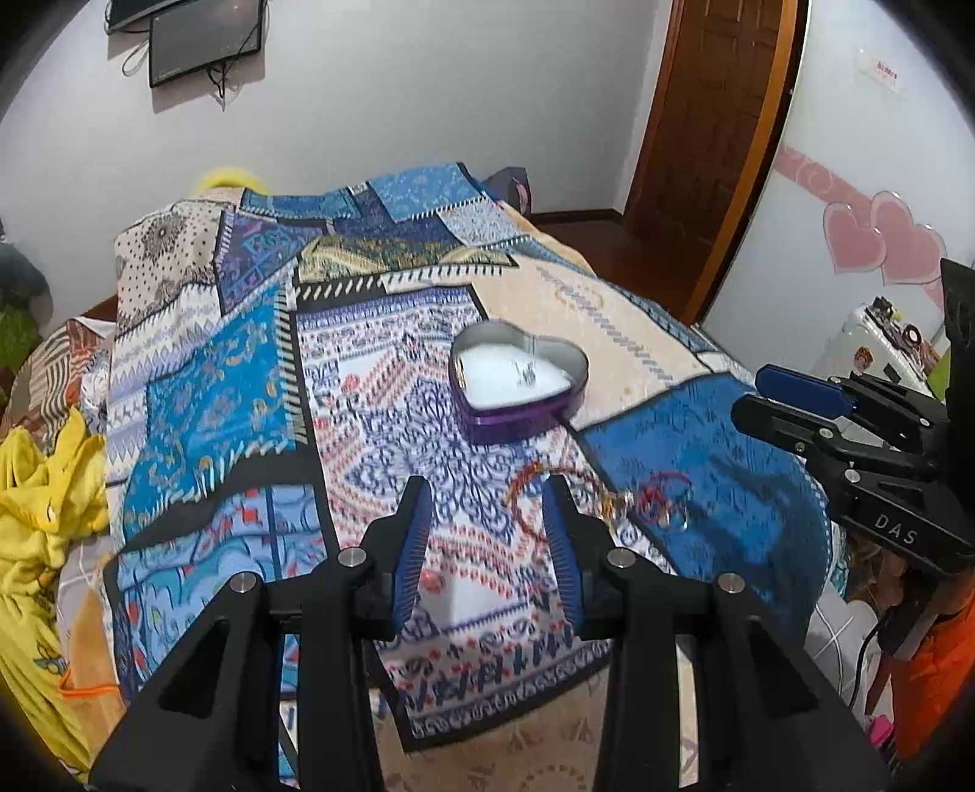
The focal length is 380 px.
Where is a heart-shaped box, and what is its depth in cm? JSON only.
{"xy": [516, 383], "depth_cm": 26.0}
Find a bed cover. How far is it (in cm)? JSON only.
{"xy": [279, 392], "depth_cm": 24.6}
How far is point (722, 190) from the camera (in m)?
1.35
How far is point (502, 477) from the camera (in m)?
0.23
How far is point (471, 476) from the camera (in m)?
0.22
